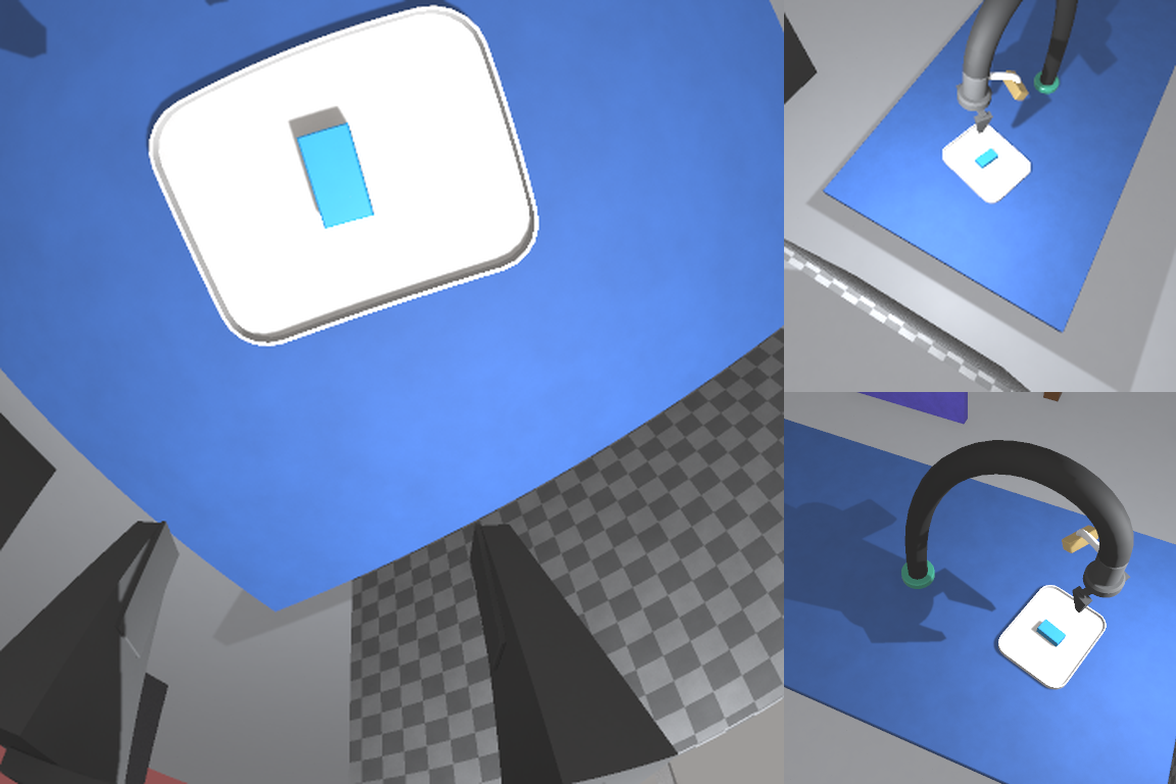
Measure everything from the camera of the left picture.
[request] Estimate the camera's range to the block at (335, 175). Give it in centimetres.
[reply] 28.8 cm
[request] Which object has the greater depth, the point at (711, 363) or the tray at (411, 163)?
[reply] The point at (711, 363)
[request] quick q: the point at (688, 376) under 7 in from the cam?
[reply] No
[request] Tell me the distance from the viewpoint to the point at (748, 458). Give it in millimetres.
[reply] 482 mm
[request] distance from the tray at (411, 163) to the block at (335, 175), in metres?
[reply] 0.056 m
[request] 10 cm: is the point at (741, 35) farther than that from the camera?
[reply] Yes
